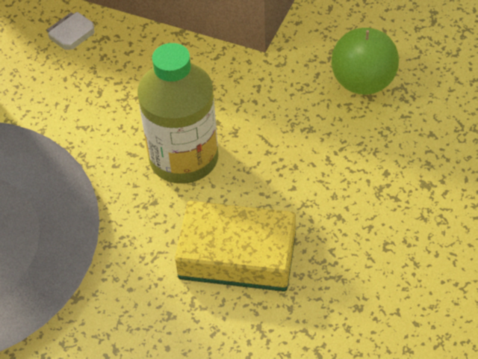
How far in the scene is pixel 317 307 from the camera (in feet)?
2.761

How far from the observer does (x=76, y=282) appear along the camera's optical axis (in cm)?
84.7

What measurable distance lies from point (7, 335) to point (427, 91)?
0.436m

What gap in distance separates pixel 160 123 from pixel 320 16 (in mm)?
257

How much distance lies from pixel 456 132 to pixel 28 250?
1.280 ft

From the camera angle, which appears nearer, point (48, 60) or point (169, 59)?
point (169, 59)

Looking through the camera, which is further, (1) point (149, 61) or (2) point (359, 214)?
(1) point (149, 61)

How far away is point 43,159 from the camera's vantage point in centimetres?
92.7

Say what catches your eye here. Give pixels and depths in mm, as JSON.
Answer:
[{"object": "plug", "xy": [71, 31], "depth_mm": 1024}]

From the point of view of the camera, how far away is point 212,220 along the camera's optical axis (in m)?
0.857

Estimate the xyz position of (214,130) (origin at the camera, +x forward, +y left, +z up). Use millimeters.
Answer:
(899, 21, 42)

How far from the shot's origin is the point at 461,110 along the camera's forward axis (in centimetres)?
95.8

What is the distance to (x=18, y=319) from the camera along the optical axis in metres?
0.831

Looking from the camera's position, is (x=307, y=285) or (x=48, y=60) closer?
(x=307, y=285)

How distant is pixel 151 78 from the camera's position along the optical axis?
85.0 cm

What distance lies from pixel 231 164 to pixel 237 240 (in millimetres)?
107

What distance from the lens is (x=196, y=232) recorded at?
2.790 feet

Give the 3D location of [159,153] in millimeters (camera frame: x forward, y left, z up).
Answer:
(894, 68, 22)
